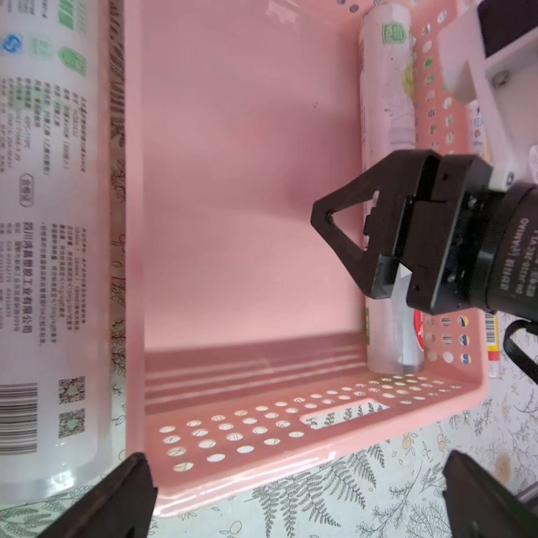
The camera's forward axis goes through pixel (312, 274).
What is the camera-relative position of the outer white roll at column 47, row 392, in millimetres, with the axes x right, y down, z forward? -> (-112, 43, 136)
